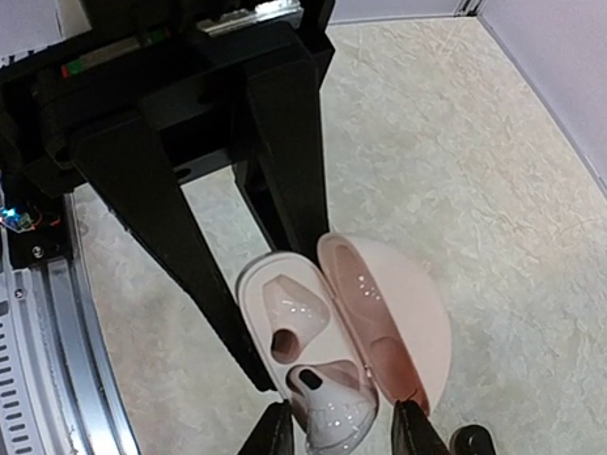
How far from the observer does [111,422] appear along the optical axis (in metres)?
0.36

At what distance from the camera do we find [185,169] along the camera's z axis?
0.15 m

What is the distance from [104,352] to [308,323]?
353 mm

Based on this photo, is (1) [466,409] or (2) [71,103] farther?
(1) [466,409]

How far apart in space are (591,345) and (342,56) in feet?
1.71

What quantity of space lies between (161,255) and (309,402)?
0.05 m

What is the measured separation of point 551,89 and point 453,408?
561 millimetres

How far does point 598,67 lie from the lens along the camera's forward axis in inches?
21.98

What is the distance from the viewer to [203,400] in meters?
0.38

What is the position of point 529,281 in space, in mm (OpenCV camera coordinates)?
(274, 71, 496)

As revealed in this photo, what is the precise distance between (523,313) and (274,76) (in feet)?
1.57

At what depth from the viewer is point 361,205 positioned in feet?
1.64

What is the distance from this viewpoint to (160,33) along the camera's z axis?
0.10m

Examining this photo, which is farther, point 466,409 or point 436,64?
point 436,64

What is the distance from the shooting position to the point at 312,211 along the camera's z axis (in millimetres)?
110

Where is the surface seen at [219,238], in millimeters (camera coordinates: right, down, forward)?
(-86, 12, 453)

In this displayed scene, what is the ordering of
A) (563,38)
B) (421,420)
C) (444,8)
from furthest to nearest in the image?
(444,8) → (563,38) → (421,420)

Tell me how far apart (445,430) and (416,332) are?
1.267ft

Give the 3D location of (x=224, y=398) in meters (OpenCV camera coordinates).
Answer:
(-0.074, 0.157, 0.387)

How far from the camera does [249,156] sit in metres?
0.12

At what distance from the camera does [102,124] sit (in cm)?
9.3

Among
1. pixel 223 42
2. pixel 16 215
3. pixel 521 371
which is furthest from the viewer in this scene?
pixel 521 371
